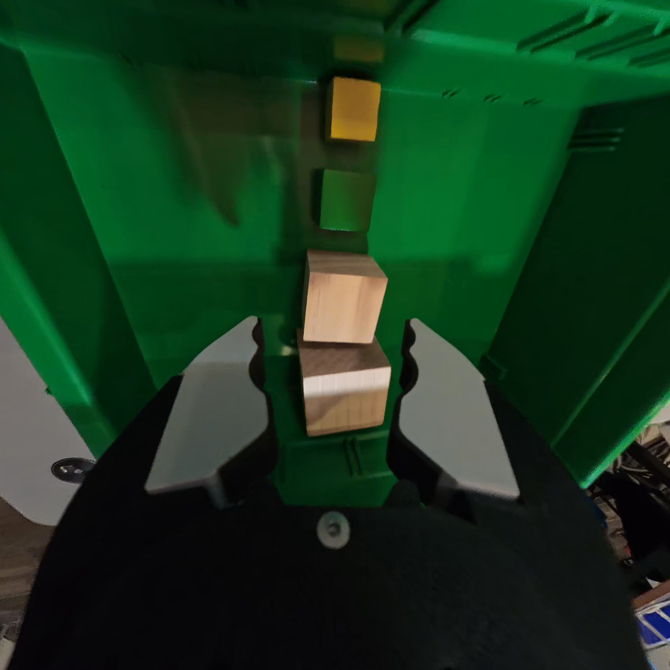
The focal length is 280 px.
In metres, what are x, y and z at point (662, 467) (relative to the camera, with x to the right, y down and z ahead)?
(1.790, 0.721, 1.535)

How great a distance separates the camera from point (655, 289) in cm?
13.5

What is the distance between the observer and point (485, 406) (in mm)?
82

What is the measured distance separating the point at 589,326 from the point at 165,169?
0.24 metres

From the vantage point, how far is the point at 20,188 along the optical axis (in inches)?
4.10

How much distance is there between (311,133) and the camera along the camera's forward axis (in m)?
0.14

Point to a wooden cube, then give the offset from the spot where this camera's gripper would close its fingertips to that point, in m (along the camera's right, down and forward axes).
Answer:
(346, 397), offset (0.007, 0.043, 0.018)

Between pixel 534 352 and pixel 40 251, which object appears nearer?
pixel 40 251

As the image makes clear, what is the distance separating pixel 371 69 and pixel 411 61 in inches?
0.66

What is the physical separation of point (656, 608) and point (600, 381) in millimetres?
2403

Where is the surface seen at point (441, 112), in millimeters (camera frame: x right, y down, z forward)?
(53, -111, 141)

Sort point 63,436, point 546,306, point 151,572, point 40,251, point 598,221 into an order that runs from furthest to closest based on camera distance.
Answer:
point 63,436 → point 546,306 → point 598,221 → point 40,251 → point 151,572

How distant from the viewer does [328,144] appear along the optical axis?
0.458ft

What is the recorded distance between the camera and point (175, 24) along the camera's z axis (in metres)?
0.08

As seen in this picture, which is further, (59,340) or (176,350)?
(176,350)

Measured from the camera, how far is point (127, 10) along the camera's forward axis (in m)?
0.08

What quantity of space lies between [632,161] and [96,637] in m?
0.24

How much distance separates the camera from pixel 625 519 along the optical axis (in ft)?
6.14
